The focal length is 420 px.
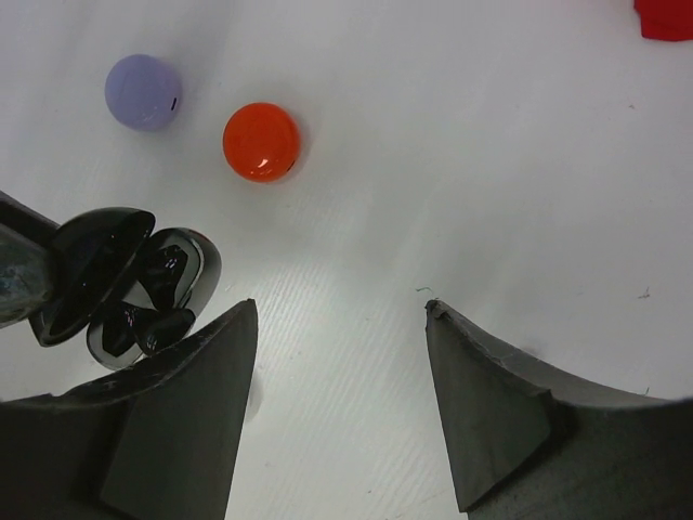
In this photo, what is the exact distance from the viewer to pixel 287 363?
0.28m

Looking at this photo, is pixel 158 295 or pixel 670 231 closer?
pixel 158 295

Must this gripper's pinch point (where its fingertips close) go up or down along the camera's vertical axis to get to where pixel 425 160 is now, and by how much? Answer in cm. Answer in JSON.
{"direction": "up", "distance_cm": 7.9}

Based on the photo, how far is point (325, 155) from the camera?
0.887ft

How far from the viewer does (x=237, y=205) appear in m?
0.28

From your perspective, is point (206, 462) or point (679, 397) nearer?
point (206, 462)

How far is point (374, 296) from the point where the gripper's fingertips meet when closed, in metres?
0.12

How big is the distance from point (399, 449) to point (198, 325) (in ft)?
0.51

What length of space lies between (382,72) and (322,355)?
184mm

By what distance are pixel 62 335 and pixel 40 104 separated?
0.900 feet

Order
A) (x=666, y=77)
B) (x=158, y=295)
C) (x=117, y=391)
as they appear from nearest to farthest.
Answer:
(x=117, y=391) → (x=158, y=295) → (x=666, y=77)

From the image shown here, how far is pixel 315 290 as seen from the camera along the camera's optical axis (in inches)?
10.81

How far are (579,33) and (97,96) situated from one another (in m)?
0.32

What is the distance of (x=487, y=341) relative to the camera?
104 millimetres

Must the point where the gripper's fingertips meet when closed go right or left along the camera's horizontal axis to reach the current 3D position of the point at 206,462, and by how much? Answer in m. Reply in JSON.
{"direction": "left", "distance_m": 0.030}

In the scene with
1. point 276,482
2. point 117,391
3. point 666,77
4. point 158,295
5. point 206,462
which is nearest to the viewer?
point 117,391

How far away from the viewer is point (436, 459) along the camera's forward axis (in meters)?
0.27

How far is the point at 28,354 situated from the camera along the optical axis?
0.32 metres

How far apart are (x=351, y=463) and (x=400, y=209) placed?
0.17 m

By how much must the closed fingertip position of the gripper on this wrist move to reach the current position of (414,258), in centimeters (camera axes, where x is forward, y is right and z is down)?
(11.3, 4.4, -1.9)

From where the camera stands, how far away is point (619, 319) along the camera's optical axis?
0.24 meters

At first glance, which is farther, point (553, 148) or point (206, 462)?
point (553, 148)

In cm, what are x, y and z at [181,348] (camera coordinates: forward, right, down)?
(9.9, -3.9, 2.0)

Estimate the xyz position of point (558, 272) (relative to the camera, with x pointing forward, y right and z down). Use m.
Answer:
(0.248, 0.125, 0.007)

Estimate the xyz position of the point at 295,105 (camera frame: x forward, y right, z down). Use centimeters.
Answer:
(27.3, -3.3, -10.1)

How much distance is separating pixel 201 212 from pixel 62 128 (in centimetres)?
12.7

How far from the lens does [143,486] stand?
6.9cm
